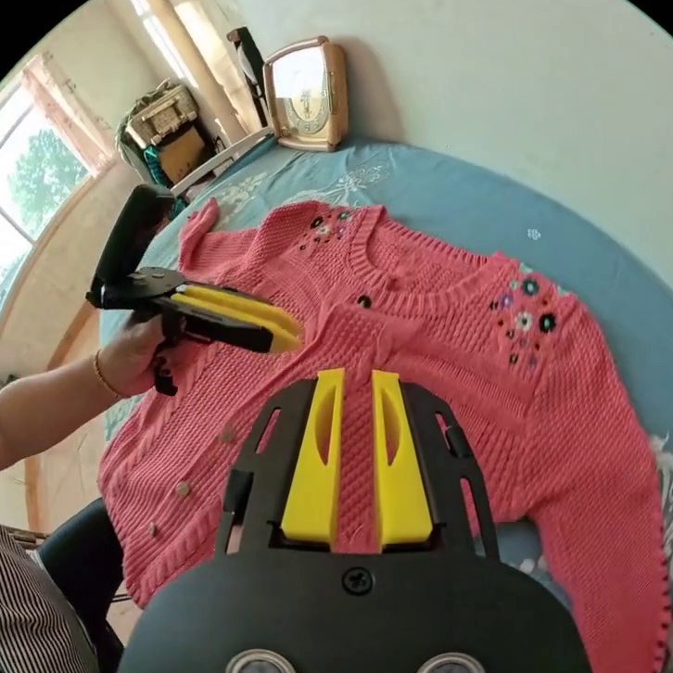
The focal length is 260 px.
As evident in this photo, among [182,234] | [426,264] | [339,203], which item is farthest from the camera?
[182,234]

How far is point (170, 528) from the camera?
9.21 inches

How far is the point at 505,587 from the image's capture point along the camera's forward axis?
0.029 m

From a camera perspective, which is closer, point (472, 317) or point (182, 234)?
point (472, 317)

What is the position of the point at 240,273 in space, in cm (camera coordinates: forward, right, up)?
(40.4, -15.4, 10.3)

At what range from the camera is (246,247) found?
0.483m

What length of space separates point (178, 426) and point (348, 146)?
2.428 feet

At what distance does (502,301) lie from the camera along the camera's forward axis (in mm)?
255

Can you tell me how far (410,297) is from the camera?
297 millimetres

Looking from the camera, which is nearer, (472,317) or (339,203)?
(472,317)

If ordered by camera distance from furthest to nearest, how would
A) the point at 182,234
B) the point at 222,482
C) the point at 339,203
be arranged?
the point at 182,234
the point at 339,203
the point at 222,482

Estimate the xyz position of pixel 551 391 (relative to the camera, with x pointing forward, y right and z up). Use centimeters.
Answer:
(18.2, 19.6, -4.3)

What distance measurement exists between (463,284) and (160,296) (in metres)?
0.307

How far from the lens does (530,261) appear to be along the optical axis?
0.284 metres

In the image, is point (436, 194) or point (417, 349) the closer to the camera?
point (417, 349)

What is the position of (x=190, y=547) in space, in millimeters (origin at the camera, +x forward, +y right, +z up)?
(216, -184, -239)

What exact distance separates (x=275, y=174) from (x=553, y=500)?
0.863 meters

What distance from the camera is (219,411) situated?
11.87 inches

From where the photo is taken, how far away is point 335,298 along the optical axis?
336 mm

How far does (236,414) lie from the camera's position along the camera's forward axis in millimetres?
285

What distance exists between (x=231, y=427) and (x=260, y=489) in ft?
0.814

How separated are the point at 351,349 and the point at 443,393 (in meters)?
0.104

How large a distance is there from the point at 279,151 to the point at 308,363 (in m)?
0.821
